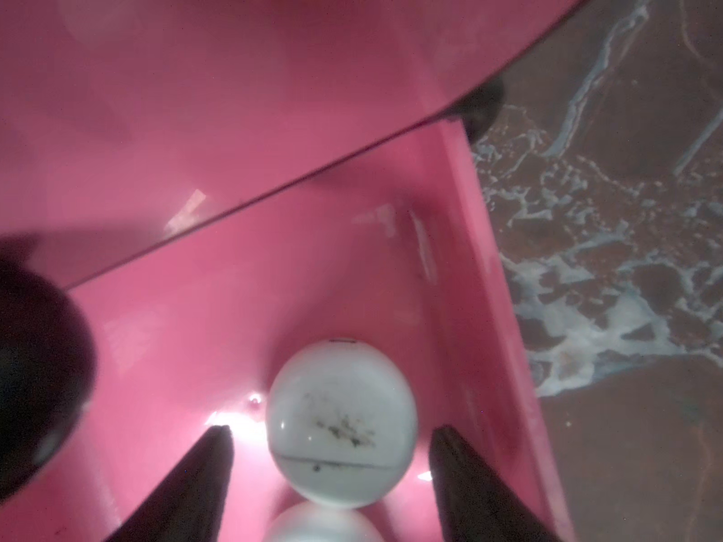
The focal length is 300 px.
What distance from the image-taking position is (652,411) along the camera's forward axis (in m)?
0.124

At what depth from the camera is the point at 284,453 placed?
0.094 meters

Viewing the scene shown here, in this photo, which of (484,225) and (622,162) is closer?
(484,225)

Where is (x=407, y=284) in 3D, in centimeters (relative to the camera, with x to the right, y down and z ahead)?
(1.6, 0.4, 11.0)

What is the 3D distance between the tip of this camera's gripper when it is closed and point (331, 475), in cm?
0.9

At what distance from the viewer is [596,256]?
0.123 meters

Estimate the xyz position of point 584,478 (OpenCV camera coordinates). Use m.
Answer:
(0.082, 0.072, 0.125)

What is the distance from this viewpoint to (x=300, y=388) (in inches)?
3.64

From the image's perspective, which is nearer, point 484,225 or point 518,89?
point 484,225

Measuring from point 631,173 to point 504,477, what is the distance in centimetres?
11.0

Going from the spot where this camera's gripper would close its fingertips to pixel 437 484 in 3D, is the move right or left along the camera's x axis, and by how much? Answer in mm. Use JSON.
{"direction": "right", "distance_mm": 33}

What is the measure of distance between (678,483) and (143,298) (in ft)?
0.682

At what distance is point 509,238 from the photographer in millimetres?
123

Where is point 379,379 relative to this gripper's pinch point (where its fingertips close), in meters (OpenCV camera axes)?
(0.015, -0.019, -0.002)

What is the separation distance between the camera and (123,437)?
115 mm

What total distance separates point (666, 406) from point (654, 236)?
57 millimetres

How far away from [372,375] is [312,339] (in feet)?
0.094

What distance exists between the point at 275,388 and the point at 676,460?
0.477 ft

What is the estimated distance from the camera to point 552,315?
124 mm

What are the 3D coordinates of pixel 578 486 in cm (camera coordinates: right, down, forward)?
(8.0, 7.5, 12.5)

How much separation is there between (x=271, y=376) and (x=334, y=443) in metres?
0.035

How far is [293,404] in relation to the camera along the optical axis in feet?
0.303

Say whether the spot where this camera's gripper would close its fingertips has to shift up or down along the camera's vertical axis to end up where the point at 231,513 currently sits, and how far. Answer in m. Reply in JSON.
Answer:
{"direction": "down", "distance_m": 0.040}

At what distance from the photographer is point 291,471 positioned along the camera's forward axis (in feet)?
0.309

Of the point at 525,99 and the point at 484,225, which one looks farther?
the point at 525,99
